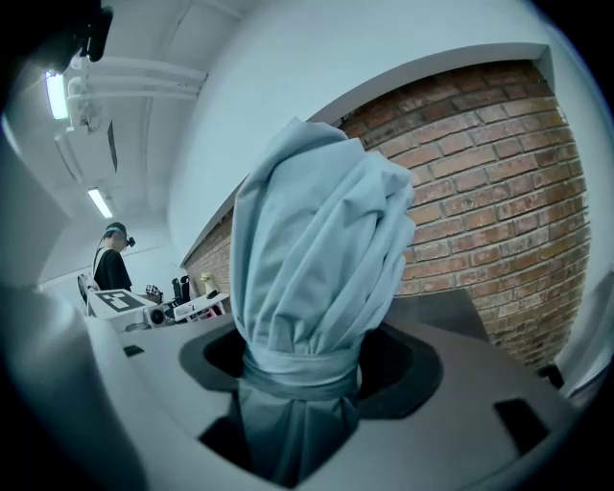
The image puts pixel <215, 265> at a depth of 1495 millimeters.
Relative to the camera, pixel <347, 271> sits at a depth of 79 millimeters.
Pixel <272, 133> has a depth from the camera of 467 millimeters.
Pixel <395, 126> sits 353 millimeters from the camera.
